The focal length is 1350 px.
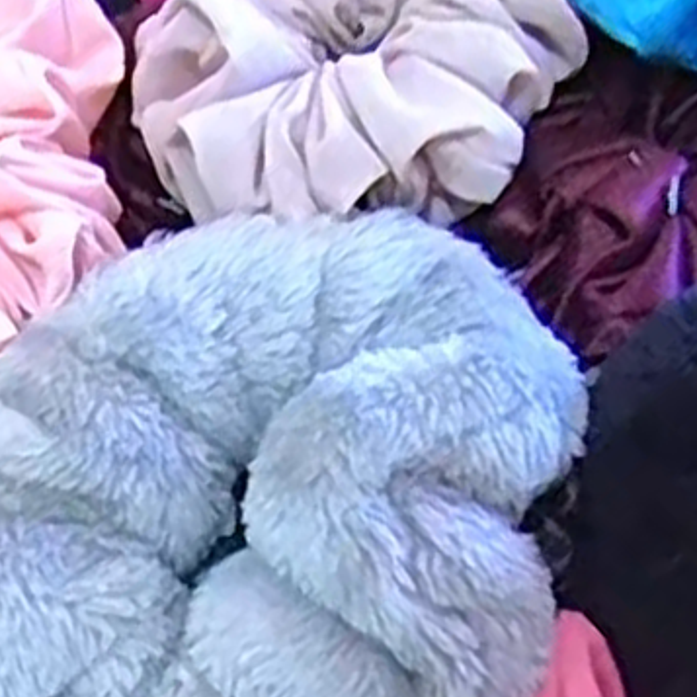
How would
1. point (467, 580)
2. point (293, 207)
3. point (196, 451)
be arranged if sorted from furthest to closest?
point (293, 207) > point (196, 451) > point (467, 580)

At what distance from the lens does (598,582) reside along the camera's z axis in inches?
10.25

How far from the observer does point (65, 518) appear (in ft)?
0.851

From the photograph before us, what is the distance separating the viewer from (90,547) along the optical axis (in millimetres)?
257

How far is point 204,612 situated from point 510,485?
6.4 cm

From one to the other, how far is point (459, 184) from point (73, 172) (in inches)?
3.36

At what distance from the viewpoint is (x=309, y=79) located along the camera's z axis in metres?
0.312

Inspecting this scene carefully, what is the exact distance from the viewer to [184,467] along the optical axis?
0.879 feet

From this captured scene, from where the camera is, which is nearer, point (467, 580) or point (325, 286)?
point (467, 580)

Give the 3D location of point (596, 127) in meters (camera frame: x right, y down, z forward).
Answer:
(0.062, -0.055, 0.348)

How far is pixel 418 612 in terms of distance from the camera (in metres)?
0.240

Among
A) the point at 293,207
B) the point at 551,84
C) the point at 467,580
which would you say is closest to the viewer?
the point at 467,580

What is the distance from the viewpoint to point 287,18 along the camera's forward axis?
33.3 cm

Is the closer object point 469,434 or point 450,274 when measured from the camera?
point 469,434

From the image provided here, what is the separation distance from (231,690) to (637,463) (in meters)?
0.088

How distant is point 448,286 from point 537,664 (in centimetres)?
7.9

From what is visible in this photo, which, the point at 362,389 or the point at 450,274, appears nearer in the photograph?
the point at 362,389

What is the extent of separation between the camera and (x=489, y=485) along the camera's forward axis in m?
0.252

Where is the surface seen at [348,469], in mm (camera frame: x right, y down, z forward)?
(0, 22, 246)

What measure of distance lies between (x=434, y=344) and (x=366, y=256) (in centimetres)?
2.7

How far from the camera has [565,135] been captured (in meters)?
0.340

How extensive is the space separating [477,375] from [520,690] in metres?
0.058

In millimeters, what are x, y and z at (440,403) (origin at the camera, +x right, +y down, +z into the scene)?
(17, 10, 252)
